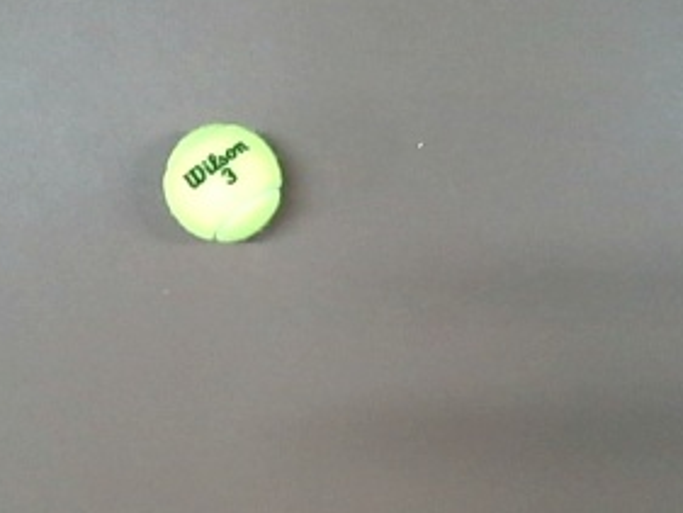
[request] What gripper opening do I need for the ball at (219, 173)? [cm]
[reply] ~6.7 centimetres
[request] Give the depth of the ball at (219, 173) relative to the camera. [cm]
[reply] ~52.8 centimetres
